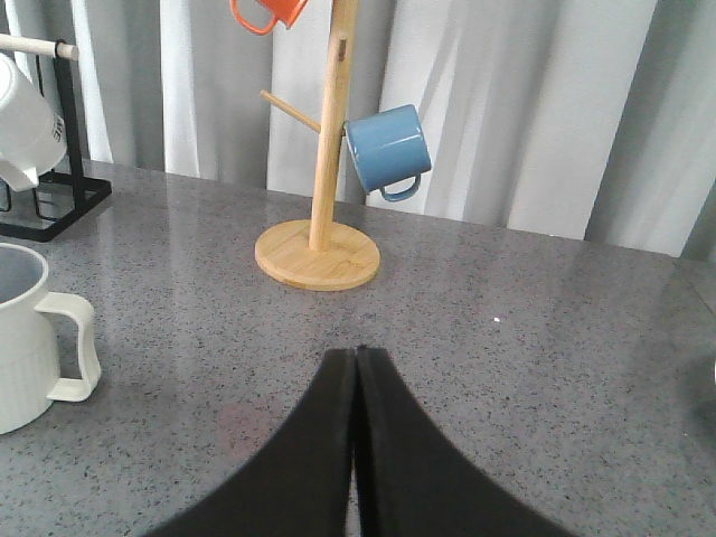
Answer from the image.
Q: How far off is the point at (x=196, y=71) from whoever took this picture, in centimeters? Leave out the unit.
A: 65.6
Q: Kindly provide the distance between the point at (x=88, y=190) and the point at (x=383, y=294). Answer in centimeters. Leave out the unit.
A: 36.1
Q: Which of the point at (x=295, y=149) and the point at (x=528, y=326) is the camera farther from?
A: point at (x=295, y=149)
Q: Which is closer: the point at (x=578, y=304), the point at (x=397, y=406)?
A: point at (x=397, y=406)
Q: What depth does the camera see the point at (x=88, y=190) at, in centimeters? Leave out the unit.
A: 62.6
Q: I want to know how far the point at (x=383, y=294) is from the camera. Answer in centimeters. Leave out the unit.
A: 53.3
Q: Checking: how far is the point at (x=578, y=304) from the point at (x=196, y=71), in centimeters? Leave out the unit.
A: 50.7
